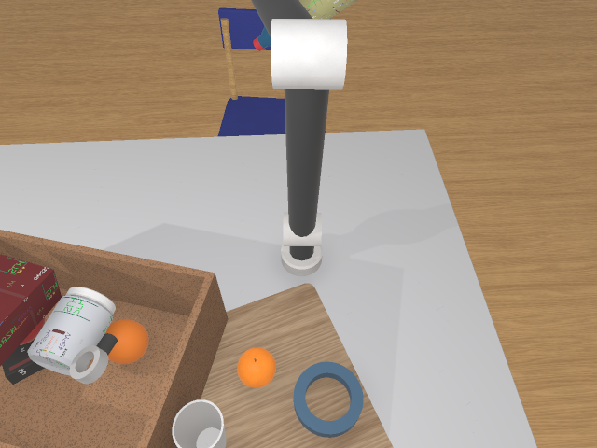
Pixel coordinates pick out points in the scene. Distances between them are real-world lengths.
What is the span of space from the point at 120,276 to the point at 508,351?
154.5cm

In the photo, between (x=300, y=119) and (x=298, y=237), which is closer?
(x=300, y=119)

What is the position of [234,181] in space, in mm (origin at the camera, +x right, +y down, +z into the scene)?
(-151, -100, 1033)

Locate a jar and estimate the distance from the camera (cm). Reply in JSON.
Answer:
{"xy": [72, 329], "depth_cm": 66.0}

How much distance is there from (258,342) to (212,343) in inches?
3.62

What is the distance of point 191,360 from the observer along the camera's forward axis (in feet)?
2.131

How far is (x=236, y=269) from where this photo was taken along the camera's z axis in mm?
888

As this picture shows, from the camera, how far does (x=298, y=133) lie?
0.508 metres

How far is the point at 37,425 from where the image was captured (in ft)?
2.314

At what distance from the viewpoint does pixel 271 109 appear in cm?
188.0

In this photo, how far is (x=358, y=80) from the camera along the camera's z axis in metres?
2.776

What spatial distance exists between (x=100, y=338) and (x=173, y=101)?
2193 mm

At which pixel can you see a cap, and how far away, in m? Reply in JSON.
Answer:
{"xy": [107, 343], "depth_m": 0.687}

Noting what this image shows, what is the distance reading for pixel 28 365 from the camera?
0.705 meters

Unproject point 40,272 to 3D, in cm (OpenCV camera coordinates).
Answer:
(-39.5, 7.3, 66.7)

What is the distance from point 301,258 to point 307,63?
0.497 meters

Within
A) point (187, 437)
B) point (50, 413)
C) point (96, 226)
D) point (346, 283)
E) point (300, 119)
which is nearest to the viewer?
point (300, 119)

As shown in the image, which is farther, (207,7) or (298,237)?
(207,7)

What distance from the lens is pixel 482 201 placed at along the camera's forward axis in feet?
7.153
